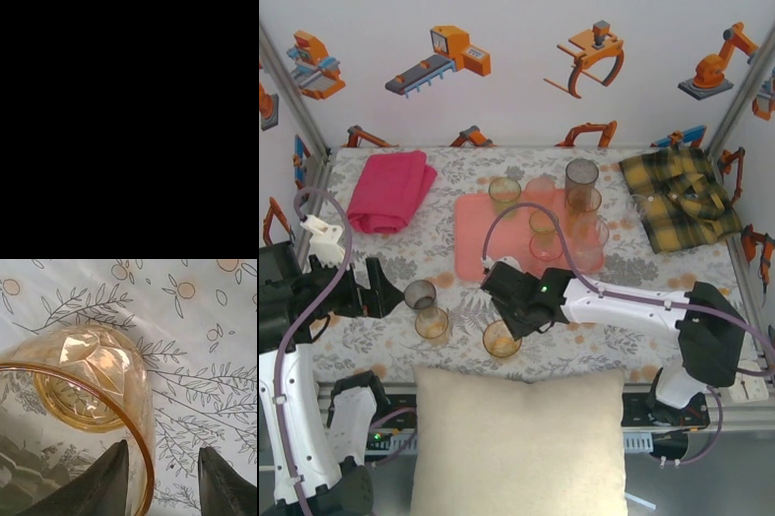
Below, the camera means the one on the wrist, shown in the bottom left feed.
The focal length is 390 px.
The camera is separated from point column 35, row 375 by 22.0 cm.
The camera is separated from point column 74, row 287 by 20.0 cm.
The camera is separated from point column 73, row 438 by 23.8 cm.
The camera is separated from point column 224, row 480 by 10.2 cm.
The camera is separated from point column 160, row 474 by 24.0 cm.
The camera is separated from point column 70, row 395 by 21.9 cm.
